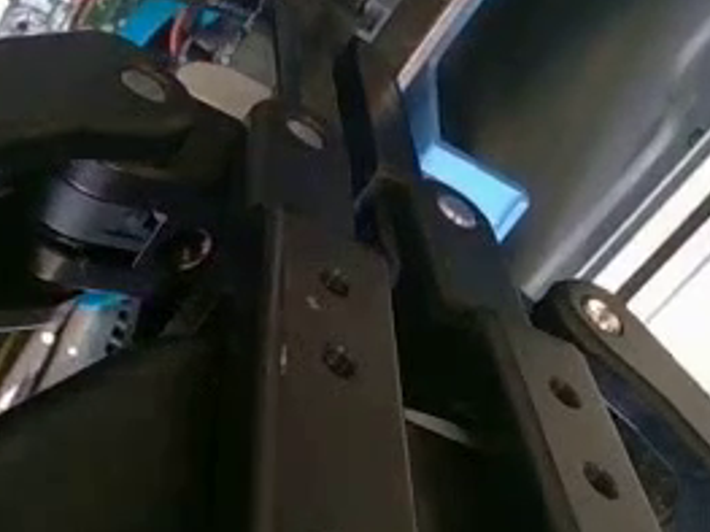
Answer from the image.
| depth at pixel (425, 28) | 18.1 cm |
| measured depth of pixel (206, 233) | 11.3 cm |
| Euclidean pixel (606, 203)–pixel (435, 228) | 9.0 cm |
